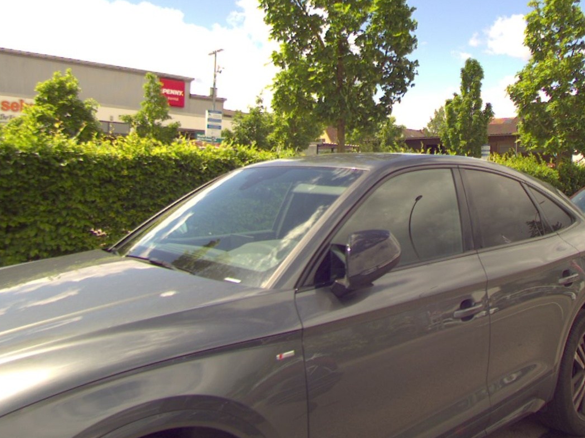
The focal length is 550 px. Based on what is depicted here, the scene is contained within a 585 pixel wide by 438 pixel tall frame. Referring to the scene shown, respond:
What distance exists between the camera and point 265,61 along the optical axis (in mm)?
9170

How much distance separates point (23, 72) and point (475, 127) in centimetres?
3160

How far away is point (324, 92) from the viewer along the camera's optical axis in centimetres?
897

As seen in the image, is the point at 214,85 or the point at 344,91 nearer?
the point at 344,91

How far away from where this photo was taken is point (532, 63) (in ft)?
45.3

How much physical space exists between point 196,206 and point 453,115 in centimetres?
4081

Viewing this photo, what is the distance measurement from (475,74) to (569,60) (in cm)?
3045

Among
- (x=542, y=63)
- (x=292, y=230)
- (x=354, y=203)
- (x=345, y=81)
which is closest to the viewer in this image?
(x=354, y=203)

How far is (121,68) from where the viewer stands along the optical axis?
134ft

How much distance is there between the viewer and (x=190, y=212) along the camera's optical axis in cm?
324

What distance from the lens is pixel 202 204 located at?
312 cm

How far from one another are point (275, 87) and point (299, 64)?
54cm

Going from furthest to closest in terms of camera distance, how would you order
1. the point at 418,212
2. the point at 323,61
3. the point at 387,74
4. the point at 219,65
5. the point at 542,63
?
the point at 219,65
the point at 542,63
the point at 387,74
the point at 323,61
the point at 418,212

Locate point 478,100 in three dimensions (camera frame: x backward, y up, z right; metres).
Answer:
(-39.98, 8.50, 13.98)

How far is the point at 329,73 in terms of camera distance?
32.1 feet

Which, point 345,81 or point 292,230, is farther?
point 345,81

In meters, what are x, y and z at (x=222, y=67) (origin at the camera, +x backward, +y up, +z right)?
(-25.45, 6.75, -3.19)

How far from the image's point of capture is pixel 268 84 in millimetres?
8342

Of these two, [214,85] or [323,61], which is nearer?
[323,61]

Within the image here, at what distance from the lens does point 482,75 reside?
40.9 metres

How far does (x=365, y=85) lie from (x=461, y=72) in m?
34.4

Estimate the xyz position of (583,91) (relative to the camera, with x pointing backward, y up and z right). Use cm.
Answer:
(-1206, 279, 668)

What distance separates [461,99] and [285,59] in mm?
34752
